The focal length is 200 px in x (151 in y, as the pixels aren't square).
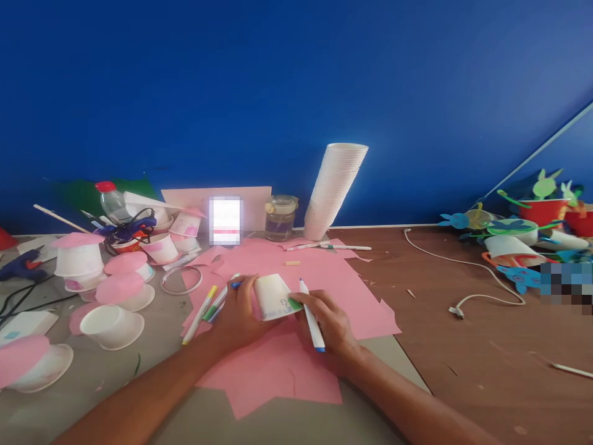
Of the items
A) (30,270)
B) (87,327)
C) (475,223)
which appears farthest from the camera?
(475,223)

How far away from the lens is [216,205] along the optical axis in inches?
17.66

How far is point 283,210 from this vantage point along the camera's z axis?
454 millimetres

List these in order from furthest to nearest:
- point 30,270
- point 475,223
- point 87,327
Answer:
1. point 475,223
2. point 30,270
3. point 87,327

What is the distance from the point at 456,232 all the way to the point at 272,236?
0.515 metres

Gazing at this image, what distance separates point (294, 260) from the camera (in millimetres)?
468

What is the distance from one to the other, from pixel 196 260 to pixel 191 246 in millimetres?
57

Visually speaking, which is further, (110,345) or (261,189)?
(261,189)

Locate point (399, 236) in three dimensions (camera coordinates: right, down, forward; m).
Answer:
(0.272, 0.050, 0.632)

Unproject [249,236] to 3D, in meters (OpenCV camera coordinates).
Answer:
(-0.131, 0.052, 0.537)

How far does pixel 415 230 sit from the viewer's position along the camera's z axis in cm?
66.0

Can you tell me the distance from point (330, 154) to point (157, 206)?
391 millimetres

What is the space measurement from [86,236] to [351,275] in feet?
1.693

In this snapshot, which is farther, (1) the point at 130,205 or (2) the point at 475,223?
(2) the point at 475,223

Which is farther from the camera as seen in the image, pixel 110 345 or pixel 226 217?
pixel 226 217

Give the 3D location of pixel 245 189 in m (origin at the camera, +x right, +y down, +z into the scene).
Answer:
(-0.120, -0.104, 0.452)

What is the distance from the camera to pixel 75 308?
10.93 inches

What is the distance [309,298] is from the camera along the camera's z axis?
0.946 feet

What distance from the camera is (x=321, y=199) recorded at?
1.466 feet

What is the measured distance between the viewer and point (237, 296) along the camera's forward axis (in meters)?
0.293

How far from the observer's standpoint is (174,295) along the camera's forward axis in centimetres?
34.2

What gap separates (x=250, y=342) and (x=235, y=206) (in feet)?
1.144

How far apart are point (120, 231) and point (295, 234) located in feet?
1.393
